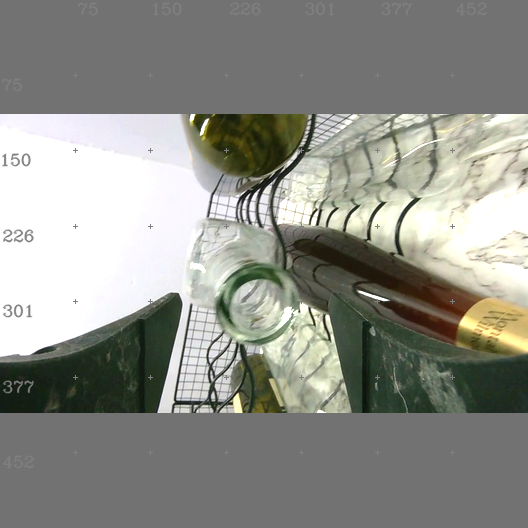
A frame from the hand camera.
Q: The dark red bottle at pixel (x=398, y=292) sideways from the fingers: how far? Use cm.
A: 7.8 cm right
